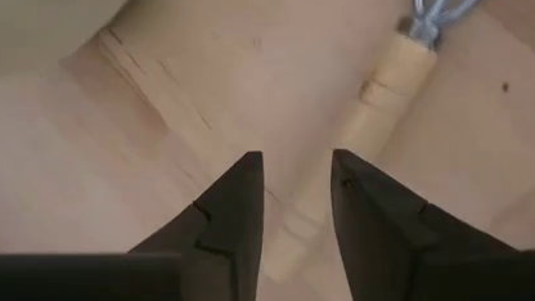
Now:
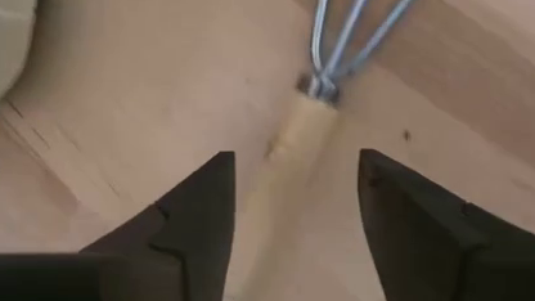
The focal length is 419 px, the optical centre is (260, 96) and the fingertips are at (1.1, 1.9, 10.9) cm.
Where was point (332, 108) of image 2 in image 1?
[432, 51]
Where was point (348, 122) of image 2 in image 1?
[448, 67]
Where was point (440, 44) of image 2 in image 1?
out of view
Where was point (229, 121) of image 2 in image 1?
[324, 58]
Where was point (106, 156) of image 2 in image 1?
[198, 87]
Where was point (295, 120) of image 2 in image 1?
[392, 61]
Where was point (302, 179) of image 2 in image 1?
[395, 119]
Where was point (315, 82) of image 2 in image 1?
[417, 25]
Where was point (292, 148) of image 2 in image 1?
[387, 89]
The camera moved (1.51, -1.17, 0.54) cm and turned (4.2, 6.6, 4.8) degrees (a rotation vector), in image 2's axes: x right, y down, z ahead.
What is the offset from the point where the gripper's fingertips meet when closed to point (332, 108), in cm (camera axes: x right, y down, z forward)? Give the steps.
In image 1: (432, 51)
Lens distortion: small
With the camera's turn undone = (432, 51) rotated by (-4.2, -6.6, -4.8) degrees = (374, 71)
Parallax in x = 374 - 332 = 42 px
Pixels from centre = 374 - 260 = 114 px
Depth = (focal length * move right - pixels from centre * move ahead) / parallax = (419 * 1.51 - 114 * 0.54) / 42 = (632.69 - 61.56) / 42 = 571.13 / 42 = 13.6 cm
Right of the camera = (x - centre x) * depth / focal length = (332 - 260) * 13.6 / 419 = 2.3 cm
Down from the camera = (y - centre y) * depth / focal length = (108 - 96) * 13.6 / 419 = 0.4 cm
From the fingertips = (right, down, depth) - fingertips = (2.3, 0.4, 13.6) - (1.1, 1.9, 10.9) = (1.2, -1.5, 2.7) cm
Between the fingers? no
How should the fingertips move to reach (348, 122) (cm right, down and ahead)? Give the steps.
In image 1: (448, 67)
Lens distortion: small
With the camera's turn undone = (448, 67) rotated by (-4.2, -6.6, -4.8) degrees = (390, 85)
Parallax in x = 390 - 348 = 42 px
Pixels from centre = 390 - 260 = 130 px
Depth = (focal length * move right - pixels from centre * move ahead) / parallax = (419 * 1.51 - 130 * 0.54) / 42 = (632.69 - 70.2) / 42 = 562.49 / 42 = 13.4 cm
Right of the camera = (x - centre x) * depth / focal length = (348 - 260) * 13.4 / 419 = 2.8 cm
Down from the camera = (y - centre y) * depth / focal length = (122 - 96) * 13.4 / 419 = 0.8 cm
From the fingertips = (right, down, depth) - fingertips = (2.8, 0.8, 13.4) - (1.1, 1.9, 10.9) = (1.7, -1.1, 2.5) cm
Between the fingers? no
